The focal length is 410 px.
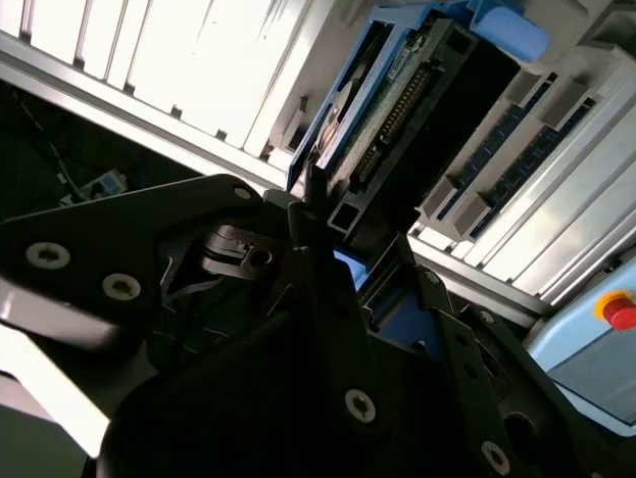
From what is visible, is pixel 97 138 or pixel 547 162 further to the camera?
pixel 97 138

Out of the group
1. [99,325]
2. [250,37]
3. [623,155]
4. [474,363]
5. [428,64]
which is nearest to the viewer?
[99,325]

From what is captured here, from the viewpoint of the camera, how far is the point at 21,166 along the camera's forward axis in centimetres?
123.4

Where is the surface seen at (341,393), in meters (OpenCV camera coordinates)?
(0.004, 0.025, 0.066)

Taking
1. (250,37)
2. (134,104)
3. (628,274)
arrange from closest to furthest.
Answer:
(250,37) < (134,104) < (628,274)

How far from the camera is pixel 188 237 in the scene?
0.093 m

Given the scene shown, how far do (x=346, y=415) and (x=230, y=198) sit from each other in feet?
0.208

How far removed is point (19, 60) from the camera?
309mm

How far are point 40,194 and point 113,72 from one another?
1.212 m

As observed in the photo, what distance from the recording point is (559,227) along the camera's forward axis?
38.4cm

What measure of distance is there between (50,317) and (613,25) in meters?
0.362

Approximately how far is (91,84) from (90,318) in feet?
1.057

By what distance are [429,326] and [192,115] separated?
29.2 cm

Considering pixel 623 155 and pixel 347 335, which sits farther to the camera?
pixel 623 155

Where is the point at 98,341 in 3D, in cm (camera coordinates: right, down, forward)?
(-3.5, 1.7, 6.5)

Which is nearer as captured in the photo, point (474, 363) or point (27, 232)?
point (27, 232)

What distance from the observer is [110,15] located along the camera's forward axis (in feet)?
0.958

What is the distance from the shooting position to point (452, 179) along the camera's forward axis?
344 mm

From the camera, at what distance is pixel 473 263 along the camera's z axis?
0.407 metres

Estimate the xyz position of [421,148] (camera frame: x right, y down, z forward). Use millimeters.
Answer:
(33, -28, 127)

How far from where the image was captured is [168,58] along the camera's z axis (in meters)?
0.308

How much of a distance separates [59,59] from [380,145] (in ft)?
0.996

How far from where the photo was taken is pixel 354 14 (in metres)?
0.286
